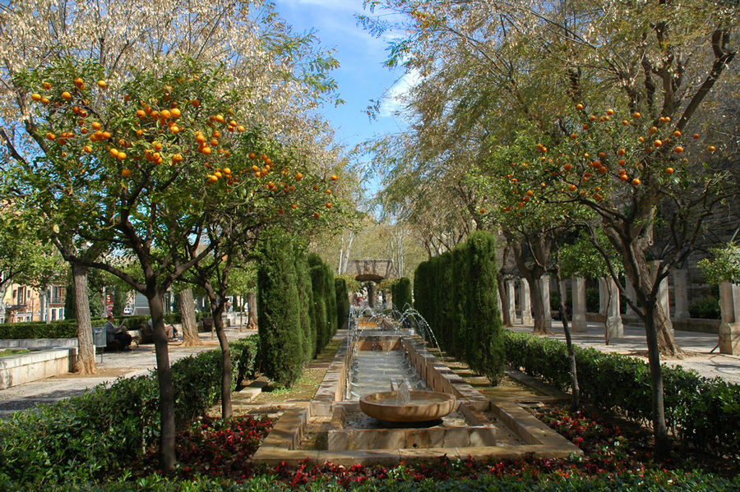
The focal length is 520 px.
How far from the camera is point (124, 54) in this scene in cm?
1002

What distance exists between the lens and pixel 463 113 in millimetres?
11805

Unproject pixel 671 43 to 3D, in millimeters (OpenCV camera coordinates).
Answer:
(4753, -3190, 8242)

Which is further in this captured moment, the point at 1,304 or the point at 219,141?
the point at 1,304

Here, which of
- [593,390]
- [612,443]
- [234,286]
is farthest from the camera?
[234,286]

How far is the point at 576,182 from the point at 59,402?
558cm

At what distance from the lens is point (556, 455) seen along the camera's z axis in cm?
457

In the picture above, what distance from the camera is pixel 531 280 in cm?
1911

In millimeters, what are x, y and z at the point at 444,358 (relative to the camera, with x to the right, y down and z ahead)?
(1878, 2843, 13188)

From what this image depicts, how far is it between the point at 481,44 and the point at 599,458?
7.85 metres

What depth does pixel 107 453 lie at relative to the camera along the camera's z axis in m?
4.51

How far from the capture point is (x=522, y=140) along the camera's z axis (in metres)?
6.60

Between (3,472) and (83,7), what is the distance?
8.50 m

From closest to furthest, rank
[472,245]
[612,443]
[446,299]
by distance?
[612,443] → [472,245] → [446,299]

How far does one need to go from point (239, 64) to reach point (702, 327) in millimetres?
21052

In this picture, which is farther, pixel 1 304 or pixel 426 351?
pixel 1 304

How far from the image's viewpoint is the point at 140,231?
5.34 m

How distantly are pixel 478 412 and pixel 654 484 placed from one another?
3.35 meters

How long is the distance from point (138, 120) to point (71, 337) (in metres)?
19.3

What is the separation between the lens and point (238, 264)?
23.3 ft

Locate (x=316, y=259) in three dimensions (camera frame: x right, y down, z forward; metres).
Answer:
(-1.68, 0.44, 16.34)

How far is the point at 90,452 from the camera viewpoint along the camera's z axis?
4254 mm

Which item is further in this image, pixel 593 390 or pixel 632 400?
pixel 593 390
